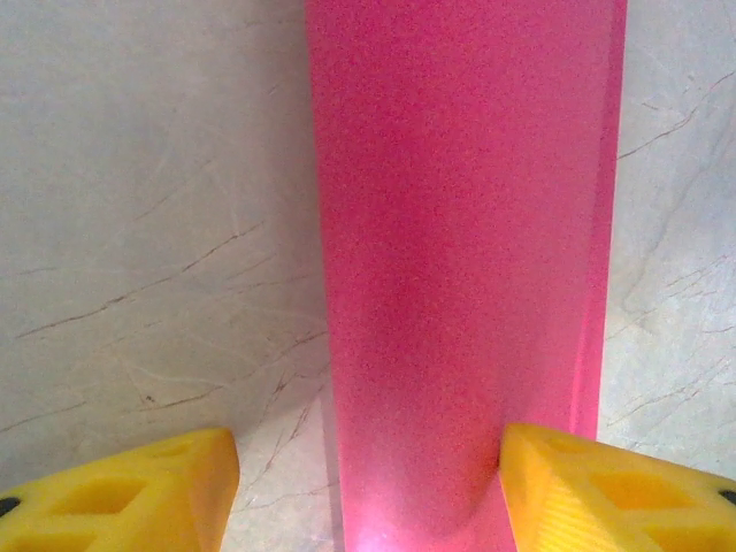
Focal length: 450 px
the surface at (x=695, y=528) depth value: 6cm
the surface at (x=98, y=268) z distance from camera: 8cm
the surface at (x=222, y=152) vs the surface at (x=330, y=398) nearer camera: the surface at (x=222, y=152)
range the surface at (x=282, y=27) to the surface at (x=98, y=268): 5cm
